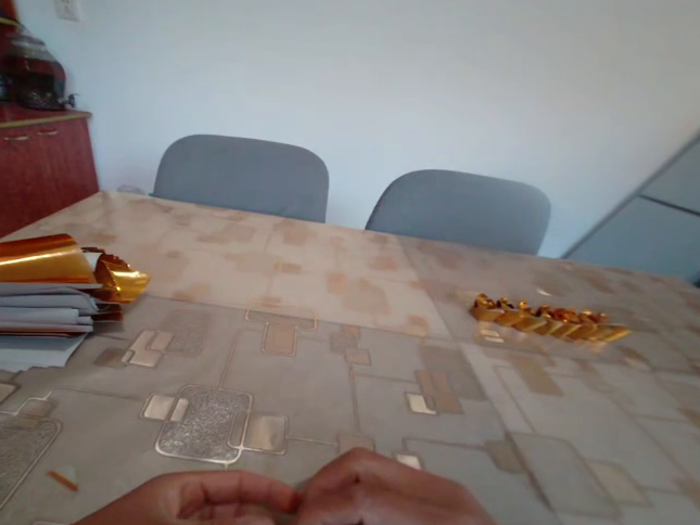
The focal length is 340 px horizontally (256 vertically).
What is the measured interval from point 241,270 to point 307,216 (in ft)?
1.198

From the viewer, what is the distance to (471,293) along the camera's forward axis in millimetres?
607

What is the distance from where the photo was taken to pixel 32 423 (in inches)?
7.97

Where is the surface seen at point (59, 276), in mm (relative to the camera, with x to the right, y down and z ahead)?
(-286, 17, 283)

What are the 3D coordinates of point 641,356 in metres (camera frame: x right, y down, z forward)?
(0.390, 0.176, 0.568)

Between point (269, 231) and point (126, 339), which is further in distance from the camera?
point (269, 231)

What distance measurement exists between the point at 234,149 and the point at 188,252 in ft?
1.238

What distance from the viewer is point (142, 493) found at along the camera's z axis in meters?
0.151

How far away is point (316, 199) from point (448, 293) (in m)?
0.428

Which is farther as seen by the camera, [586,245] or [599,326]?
[586,245]

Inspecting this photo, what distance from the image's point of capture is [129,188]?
150.9 cm

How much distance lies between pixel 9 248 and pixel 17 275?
1.42 inches

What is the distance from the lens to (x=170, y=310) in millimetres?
366

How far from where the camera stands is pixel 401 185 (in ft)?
2.660

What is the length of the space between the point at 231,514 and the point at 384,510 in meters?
0.108

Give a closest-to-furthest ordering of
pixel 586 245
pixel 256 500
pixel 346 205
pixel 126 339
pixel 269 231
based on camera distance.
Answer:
1. pixel 256 500
2. pixel 126 339
3. pixel 269 231
4. pixel 346 205
5. pixel 586 245

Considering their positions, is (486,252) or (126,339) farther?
(486,252)

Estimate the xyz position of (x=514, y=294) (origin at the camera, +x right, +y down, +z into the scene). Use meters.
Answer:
(0.265, 0.074, 0.653)

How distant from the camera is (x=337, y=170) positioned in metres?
1.545

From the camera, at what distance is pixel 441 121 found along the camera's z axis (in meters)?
1.618

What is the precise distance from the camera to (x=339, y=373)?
350mm

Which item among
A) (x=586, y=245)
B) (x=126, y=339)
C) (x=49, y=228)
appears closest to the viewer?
(x=126, y=339)

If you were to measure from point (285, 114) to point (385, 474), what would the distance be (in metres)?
1.525
